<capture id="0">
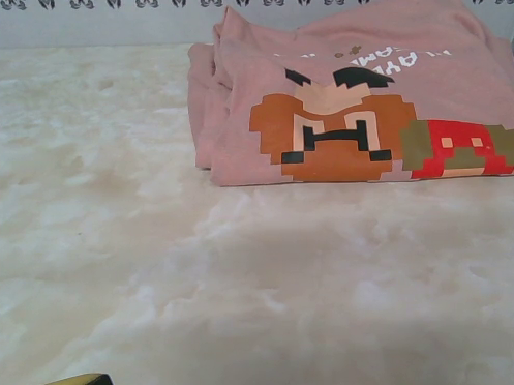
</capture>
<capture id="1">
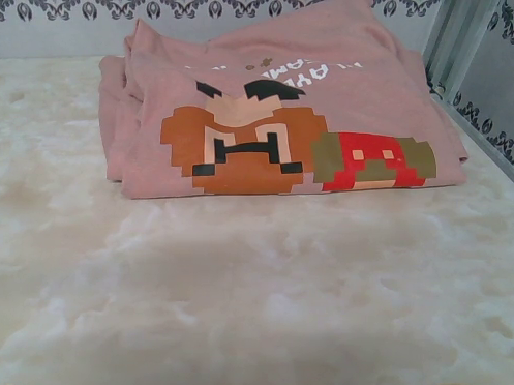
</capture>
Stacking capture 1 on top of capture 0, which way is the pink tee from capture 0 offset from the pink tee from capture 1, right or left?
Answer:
Right.
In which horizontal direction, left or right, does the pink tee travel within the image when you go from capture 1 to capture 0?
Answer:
Right.
